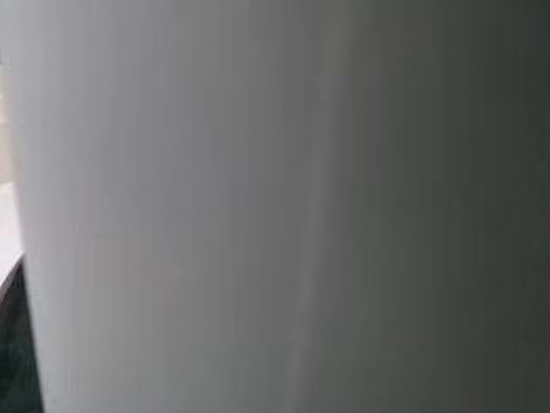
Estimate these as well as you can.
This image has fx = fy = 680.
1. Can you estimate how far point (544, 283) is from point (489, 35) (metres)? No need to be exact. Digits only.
0.02
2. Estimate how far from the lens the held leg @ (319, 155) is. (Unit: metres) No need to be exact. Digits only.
0.05
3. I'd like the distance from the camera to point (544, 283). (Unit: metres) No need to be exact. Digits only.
0.05
